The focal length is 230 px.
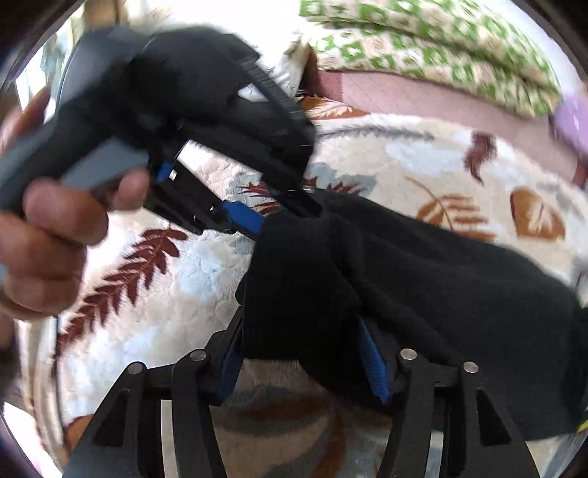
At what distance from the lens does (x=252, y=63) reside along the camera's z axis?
6.1 cm

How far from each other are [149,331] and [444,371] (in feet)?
0.582

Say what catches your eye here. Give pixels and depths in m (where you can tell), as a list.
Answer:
- black pants (423, 278): 0.129 m
- plush leaf-patterned blanket (154, 278): 0.157 m
- green-and-cream patterned quilt (423, 47)

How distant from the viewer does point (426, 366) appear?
0.212ft

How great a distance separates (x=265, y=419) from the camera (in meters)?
0.100

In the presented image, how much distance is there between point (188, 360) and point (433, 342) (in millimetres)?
121

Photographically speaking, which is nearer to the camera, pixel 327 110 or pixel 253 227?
pixel 253 227

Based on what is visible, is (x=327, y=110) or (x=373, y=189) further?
(x=327, y=110)

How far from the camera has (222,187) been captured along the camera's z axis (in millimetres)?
226

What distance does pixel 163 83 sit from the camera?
0.173 feet

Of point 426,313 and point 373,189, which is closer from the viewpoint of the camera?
point 426,313

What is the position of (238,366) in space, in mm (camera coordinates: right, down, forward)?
(-27, 49, 88)

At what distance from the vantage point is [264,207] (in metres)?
0.202

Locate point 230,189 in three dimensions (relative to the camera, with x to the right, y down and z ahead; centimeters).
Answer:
(-7.3, -6.7, 22.3)

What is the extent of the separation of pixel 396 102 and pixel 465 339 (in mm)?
426

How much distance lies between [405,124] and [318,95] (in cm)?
19.2

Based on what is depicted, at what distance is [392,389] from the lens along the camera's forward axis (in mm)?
61

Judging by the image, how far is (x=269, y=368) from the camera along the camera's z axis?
0.118m
